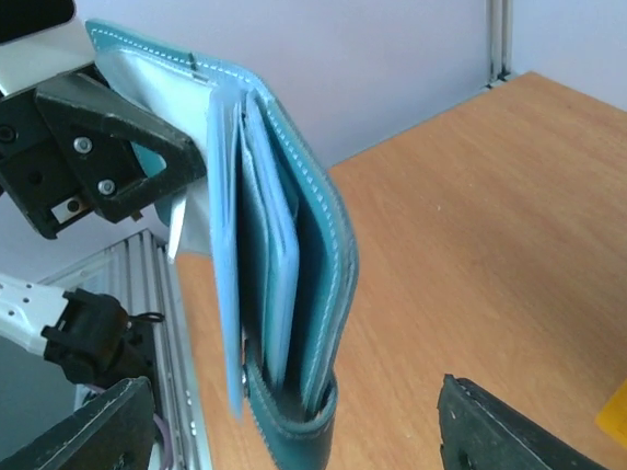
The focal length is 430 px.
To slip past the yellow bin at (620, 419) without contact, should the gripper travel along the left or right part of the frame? left
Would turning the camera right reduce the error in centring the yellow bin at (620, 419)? yes
